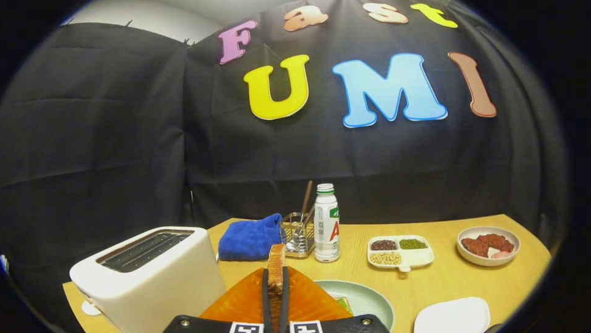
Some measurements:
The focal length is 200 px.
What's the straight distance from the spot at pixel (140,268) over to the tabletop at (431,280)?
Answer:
approximately 473 mm
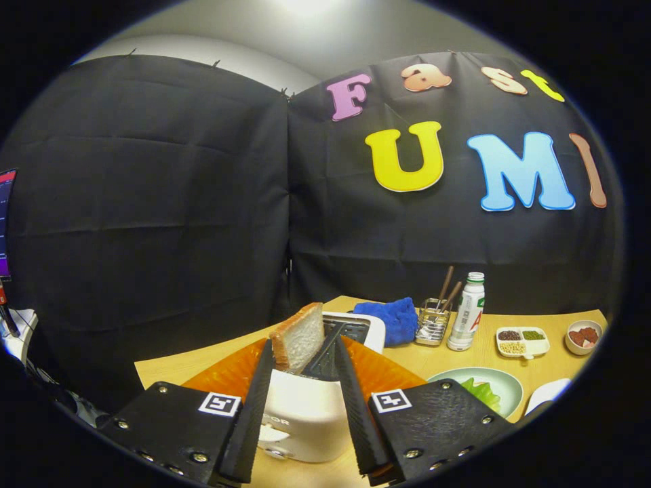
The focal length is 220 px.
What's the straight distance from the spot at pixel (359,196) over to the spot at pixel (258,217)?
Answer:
approximately 447 mm
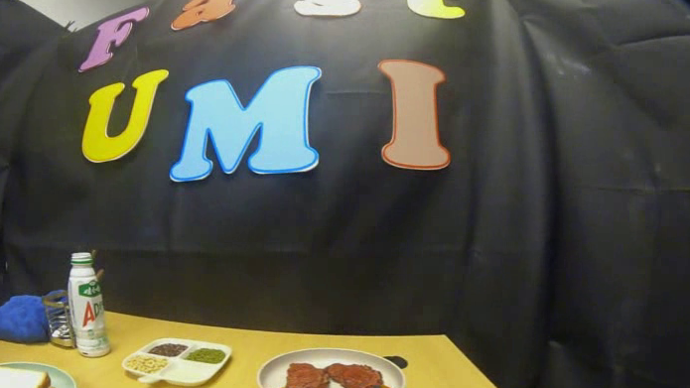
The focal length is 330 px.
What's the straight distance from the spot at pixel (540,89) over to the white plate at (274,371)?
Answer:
approximately 833 mm
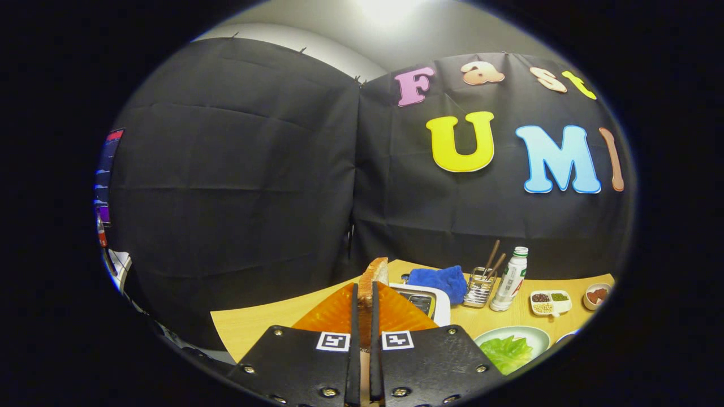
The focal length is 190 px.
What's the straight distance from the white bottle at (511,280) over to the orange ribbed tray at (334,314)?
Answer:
approximately 428 mm
